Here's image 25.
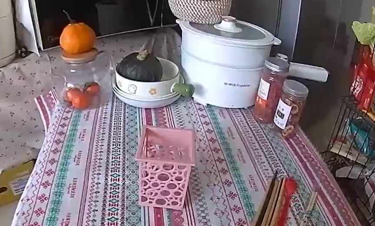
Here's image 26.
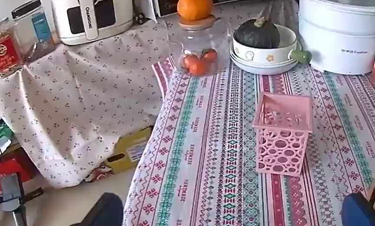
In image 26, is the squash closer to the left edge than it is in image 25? no
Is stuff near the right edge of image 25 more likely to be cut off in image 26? yes
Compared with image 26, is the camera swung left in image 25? no
